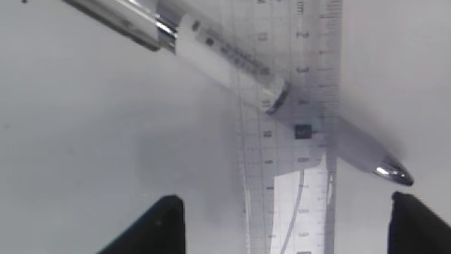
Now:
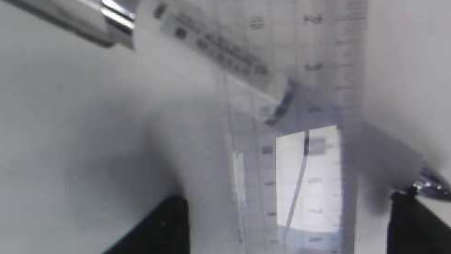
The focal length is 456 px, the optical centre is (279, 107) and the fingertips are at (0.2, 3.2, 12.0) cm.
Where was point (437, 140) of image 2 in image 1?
[397, 135]
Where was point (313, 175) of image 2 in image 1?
[302, 155]
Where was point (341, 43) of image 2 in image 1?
[323, 52]
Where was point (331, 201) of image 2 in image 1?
[316, 178]
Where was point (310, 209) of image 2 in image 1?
[299, 184]
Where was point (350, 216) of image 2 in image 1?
[331, 191]
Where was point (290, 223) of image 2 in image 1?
[284, 197]
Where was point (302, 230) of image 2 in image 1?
[293, 201]
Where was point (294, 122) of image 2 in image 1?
[288, 112]
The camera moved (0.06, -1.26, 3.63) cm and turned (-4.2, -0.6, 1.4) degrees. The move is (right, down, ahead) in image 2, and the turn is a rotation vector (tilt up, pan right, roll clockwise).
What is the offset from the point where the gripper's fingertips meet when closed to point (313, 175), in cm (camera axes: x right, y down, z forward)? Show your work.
In image 1: (302, 155)
Lens distortion: small
Without the rotation = (302, 155) rotated by (4.2, 0.6, -1.4) degrees = (307, 121)
Parallax in y = 121 - 175 = -54 px
Pixels from centre = 121 - 107 = 14 px
Depth = (focal length · move down - pixels from centre · move ahead) / parallax = (456 · (-1.26) - 14 · 3.63) / (-54) = (-574.56 - 50.82) / (-54) = -625.38 / (-54) = 11.6 cm
Right of the camera = (x - centre x) · depth / focal length = (313 - 279) · 11.6 / 456 = 0.9 cm
Down from the camera = (y - centre y) · depth / focal length = (175 - 107) · 11.6 / 456 = 1.7 cm
Offset = (right, down, depth) - fingertips = (0.9, 1.7, 11.6) - (0.2, 3.2, 12.0) = (0.7, -1.5, -0.4) cm
Is that point where the fingertips would close? maybe
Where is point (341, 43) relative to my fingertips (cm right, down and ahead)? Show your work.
In image 1: (323, 52)
Lens distortion: small
Without the rotation = (323, 52) rotated by (4.2, 0.6, -1.4) degrees = (327, 17)
Parallax in y = 17 - 43 = -26 px
Pixels from centre = 17 - 107 = -90 px
Depth = (focal length · move down - pixels from centre · move ahead) / parallax = (456 · (-1.26) - (-90) · 3.63) / (-26) = (-574.56 - (-326.7)) / (-26) = -247.86 / (-26) = 9.5 cm
Right of the camera = (x - centre x) · depth / focal length = (341 - 279) · 9.5 / 456 = 1.3 cm
Down from the camera = (y - centre y) · depth / focal length = (43 - 107) · 9.5 / 456 = -1.3 cm
Offset = (right, down, depth) - fingertips = (1.3, -1.3, 9.5) - (0.2, 3.2, 12.0) = (1.1, -4.5, -2.5) cm
Is that point where the fingertips would close? no
